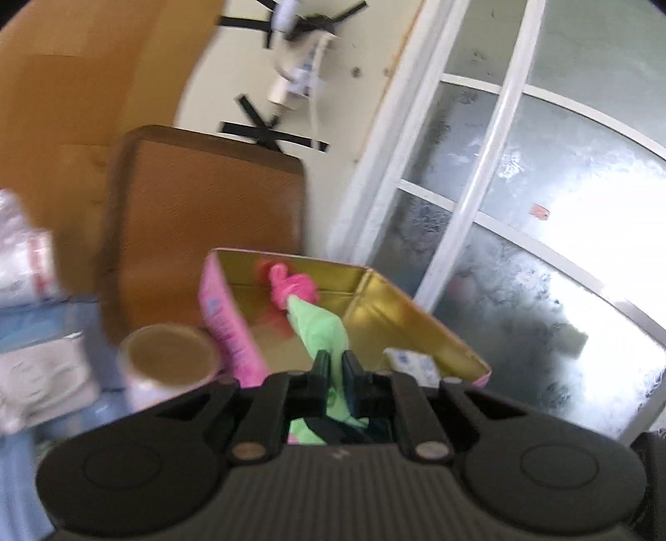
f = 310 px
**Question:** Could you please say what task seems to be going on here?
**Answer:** Handling items in an open box

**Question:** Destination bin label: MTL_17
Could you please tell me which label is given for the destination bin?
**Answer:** MTL_17

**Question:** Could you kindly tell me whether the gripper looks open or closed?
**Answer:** The gripper looks nearly closed, with its fingertips close together.

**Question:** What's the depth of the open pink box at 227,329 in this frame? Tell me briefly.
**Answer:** Depth: 28.1 cm.

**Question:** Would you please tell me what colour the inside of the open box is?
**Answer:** The inside of the open box is gold.

